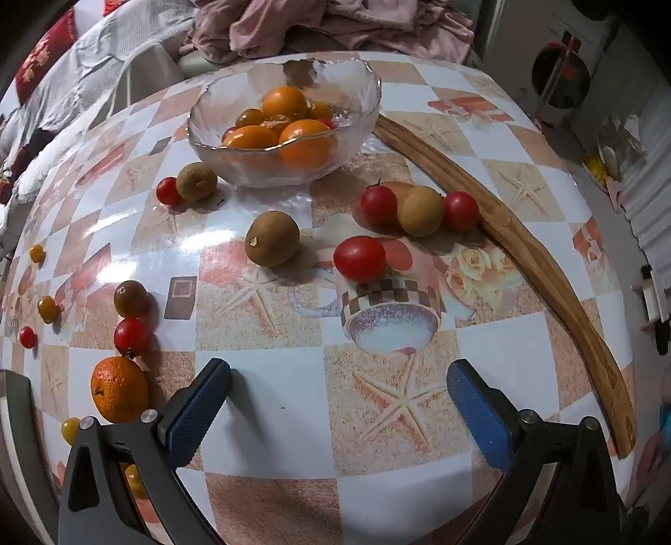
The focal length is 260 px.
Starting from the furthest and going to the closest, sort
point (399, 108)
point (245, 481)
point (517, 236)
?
point (399, 108) → point (517, 236) → point (245, 481)

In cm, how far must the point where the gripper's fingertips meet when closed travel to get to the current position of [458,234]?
9.6

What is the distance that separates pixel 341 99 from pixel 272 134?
7.6 cm

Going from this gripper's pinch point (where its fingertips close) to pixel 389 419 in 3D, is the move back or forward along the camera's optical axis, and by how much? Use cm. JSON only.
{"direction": "back", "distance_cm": 2.8}

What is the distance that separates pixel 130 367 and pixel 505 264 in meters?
0.21

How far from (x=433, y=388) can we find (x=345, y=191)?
11.8 cm

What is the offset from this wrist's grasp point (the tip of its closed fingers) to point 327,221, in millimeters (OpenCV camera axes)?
(-6, -70, 9)

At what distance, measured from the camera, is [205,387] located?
8.4 centimetres

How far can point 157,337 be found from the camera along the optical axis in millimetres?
115

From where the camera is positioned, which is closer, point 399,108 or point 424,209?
point 424,209

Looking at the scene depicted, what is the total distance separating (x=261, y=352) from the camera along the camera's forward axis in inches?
4.49

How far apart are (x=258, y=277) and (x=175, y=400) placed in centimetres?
7.4

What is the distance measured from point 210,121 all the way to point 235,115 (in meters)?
0.03

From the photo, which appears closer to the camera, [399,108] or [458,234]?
[458,234]

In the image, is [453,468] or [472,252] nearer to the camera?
[453,468]

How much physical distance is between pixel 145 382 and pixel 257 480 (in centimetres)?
7.3

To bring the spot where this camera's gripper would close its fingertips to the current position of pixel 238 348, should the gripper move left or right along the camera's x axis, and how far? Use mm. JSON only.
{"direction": "left", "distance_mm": 47}

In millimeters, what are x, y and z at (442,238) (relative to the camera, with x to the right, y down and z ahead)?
(59, -27, 136)

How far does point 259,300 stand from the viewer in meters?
0.12

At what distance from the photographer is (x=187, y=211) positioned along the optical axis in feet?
0.48

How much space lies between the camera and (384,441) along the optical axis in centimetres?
9.9

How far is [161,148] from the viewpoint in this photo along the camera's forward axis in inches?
7.02

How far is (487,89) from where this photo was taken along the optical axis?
0.21m

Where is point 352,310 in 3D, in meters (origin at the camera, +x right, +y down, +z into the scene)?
(0.007, 0.011, 0.121)

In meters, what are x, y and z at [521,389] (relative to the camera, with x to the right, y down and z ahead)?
(0.097, 0.054, 0.103)

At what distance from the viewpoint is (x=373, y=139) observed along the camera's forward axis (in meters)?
0.17

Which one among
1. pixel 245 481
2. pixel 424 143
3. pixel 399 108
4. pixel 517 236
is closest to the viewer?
pixel 245 481
